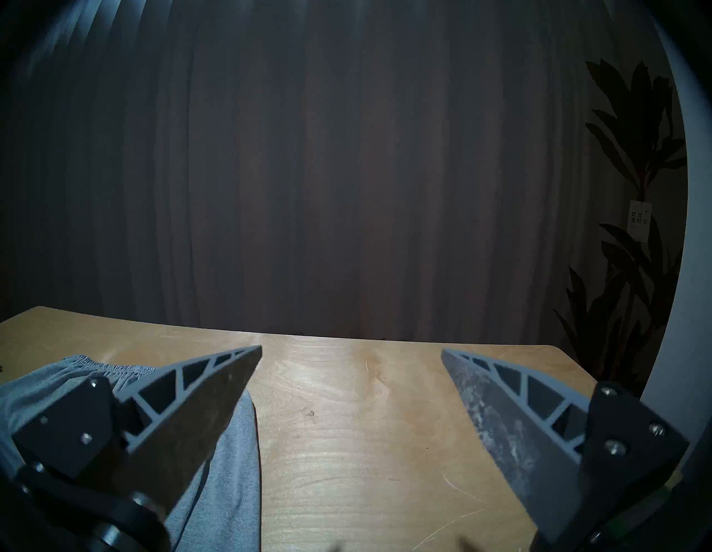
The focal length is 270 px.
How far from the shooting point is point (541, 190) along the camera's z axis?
0.938 m

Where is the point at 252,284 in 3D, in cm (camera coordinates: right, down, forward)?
(-42.0, 4.5, 113.3)

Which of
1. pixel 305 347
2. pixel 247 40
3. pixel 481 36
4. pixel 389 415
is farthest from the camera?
pixel 247 40

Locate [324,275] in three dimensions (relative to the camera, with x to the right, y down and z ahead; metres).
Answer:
(-0.115, 0.006, 1.116)

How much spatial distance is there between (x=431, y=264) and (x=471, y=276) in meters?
0.164

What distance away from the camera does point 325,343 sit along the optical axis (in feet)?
1.497

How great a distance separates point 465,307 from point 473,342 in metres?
0.159

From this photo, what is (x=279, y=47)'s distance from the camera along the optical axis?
0.926m

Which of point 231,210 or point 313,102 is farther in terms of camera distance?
point 231,210

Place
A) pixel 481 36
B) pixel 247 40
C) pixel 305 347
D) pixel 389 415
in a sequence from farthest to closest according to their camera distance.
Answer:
pixel 247 40
pixel 481 36
pixel 305 347
pixel 389 415

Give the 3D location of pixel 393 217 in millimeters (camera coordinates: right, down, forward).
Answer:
(160, -215, 1030)

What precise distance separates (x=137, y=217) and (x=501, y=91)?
1.560 m

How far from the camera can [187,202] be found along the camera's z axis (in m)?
1.059

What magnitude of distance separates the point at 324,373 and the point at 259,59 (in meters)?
1.174

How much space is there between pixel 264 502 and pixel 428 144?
1.053 metres

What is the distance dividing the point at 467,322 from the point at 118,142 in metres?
1.700

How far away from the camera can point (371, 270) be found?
109.4 cm

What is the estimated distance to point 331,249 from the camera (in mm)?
1090

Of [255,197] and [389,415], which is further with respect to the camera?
[255,197]

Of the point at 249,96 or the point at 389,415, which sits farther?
the point at 249,96

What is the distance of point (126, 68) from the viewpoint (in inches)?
36.47

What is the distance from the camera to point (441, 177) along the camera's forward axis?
957mm

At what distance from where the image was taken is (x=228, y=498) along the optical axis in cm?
18.2
